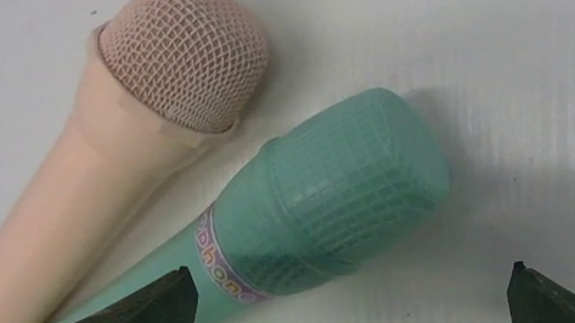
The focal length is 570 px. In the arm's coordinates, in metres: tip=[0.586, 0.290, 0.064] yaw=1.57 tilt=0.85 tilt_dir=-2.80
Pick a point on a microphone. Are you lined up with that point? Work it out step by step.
Microphone: at (177, 63)
Spot straight below the gripper: (396, 260)
Offset right in the picture ≈ -0.047 m
Offset up in the picture ≈ 0.059 m
Picture right, in the arm's axes = (cos(yaw), sin(yaw)) = (cos(1.57), sin(1.57)) = (0.001, 1.000)
Picture up, in the arm's axes = (-sin(yaw), cos(yaw)) = (-1.000, 0.001)
Move = offset right × picture right + offset up × picture up = -0.047 × (0.001, 1.000) + 0.059 × (-1.000, 0.001) = (-0.059, -0.047) m
New position = tip + move = (0.586, 0.290) + (-0.059, -0.047) = (0.527, 0.243) m
Length of the move = √((-0.059)² + (-0.047)²) = 0.075 m
Lined up (within 0.02 m)? 0.075 ≥ 0.02, so no
